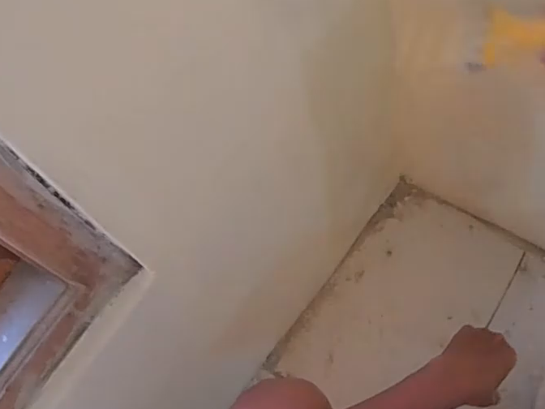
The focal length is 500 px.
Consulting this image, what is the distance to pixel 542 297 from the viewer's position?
71.4cm

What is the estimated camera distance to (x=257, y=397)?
1.381 ft

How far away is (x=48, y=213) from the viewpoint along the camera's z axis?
11.69 inches

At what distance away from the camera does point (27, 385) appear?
0.356 meters

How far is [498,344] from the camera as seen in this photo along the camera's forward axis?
43.1cm
